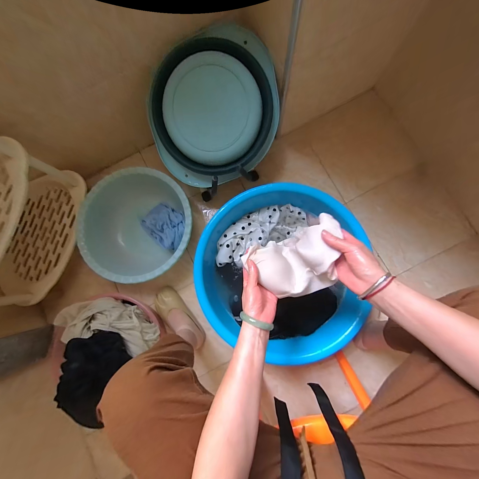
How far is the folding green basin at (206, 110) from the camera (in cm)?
61.4
